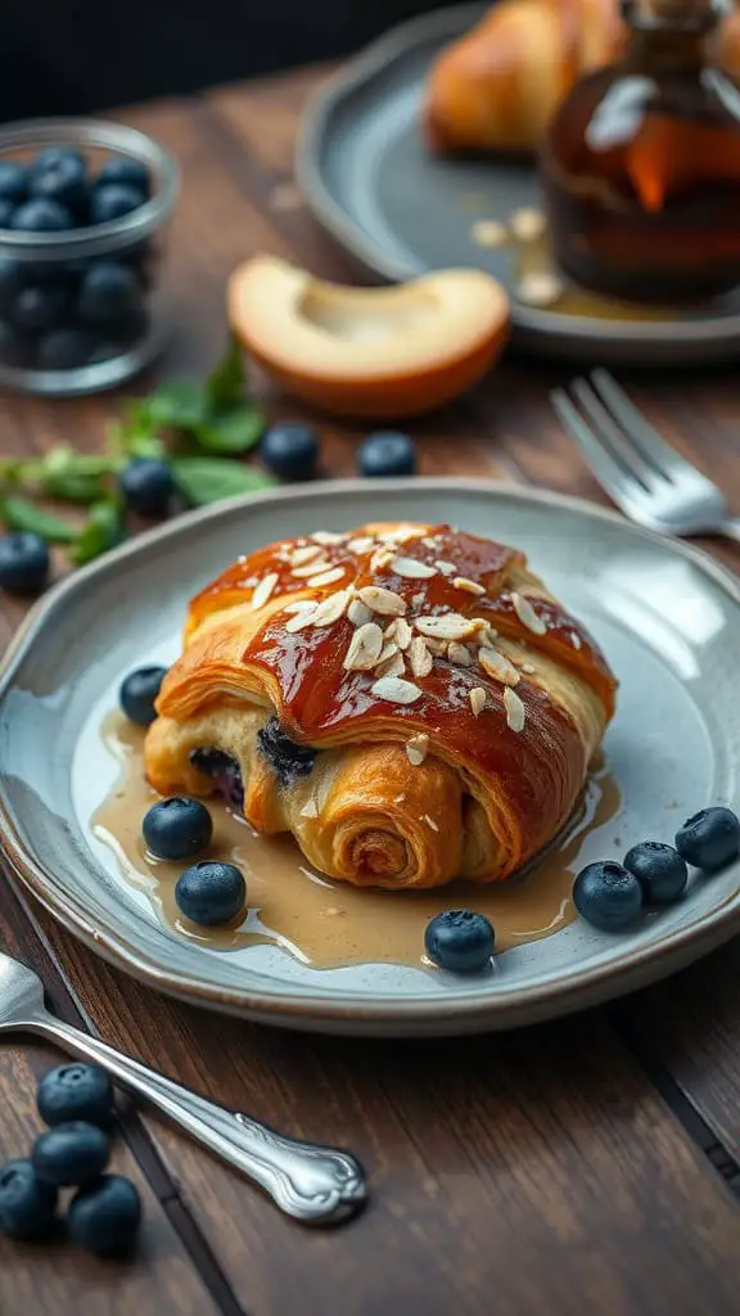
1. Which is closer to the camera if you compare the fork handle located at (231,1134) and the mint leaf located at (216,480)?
The fork handle
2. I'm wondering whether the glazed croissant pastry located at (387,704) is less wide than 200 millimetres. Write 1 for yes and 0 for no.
1
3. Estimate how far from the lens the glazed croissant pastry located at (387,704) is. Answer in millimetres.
Approx. 504 millimetres
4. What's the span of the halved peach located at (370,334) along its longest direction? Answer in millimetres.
Approx. 75 millimetres
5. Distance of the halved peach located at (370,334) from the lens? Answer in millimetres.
Approx. 692 millimetres
